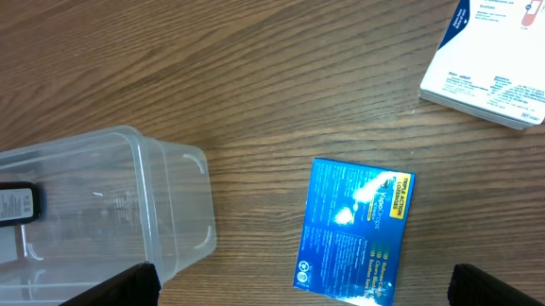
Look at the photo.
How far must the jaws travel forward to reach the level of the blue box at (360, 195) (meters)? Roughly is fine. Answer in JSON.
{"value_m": 0.14}

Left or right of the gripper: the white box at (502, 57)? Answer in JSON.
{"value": "right"}

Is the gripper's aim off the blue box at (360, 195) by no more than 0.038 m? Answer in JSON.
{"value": false}

